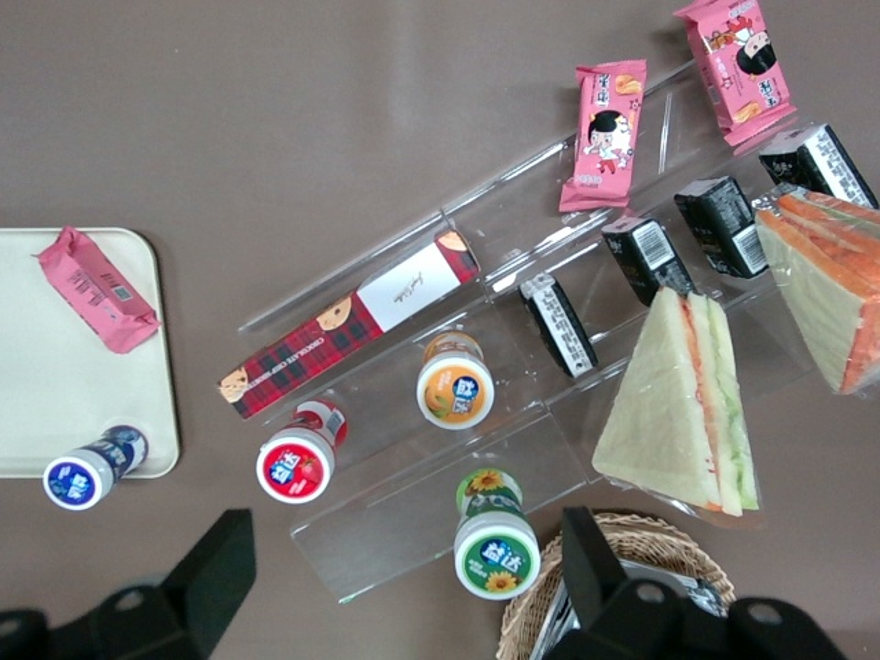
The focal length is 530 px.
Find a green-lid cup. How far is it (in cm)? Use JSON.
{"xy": [495, 554], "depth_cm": 33.4}
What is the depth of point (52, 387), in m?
0.560
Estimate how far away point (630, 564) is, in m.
0.543
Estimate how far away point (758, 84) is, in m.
0.426
